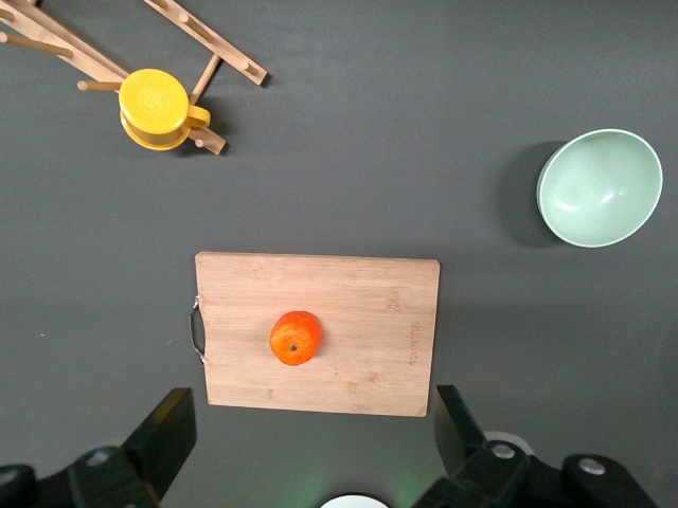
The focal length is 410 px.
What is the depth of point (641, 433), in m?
0.606
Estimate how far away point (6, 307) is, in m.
0.615
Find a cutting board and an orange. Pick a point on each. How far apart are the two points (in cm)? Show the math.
Cutting board: at (373, 304), depth ≈ 56.5 cm
Orange: at (295, 339), depth ≈ 52.7 cm
Gap across the image ≈ 11.1 cm
Depth gap = 56.5 − 52.7 = 3.8 cm
Distance = √(gap across the image² + depth gap²) = √(11.1² + 3.8²) = 11.7 cm
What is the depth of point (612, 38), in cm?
47.4
